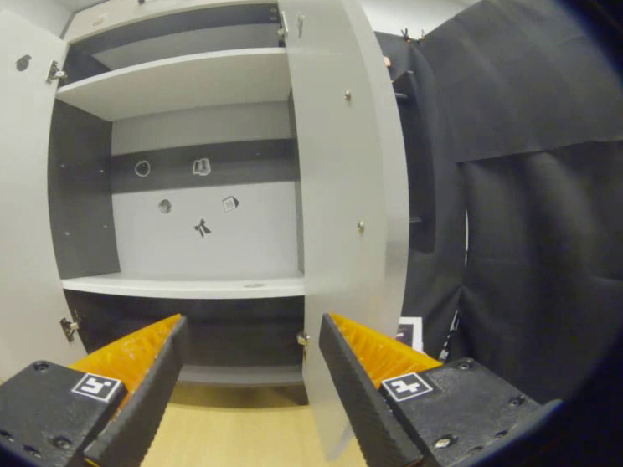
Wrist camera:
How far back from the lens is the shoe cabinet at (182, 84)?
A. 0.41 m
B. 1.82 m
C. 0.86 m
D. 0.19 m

A.

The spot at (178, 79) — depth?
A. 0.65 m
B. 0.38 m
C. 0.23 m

B.

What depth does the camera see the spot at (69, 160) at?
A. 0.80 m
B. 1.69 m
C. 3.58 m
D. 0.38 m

D.

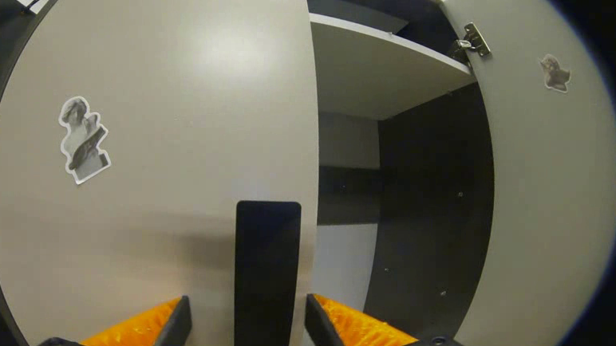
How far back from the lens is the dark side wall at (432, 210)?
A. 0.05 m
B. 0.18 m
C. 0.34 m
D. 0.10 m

C.

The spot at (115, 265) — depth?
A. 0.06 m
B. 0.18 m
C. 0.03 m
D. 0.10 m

D.

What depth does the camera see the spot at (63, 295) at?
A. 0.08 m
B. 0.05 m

A.

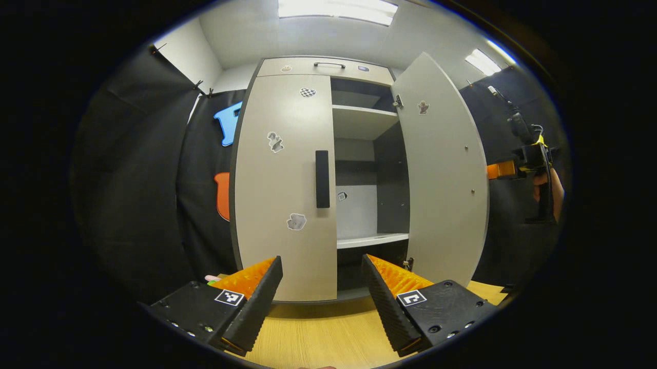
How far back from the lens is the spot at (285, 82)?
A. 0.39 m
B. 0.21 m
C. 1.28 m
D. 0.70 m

A.

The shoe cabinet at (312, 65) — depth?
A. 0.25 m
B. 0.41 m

B.

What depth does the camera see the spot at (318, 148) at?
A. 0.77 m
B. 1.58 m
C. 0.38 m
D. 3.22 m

C.

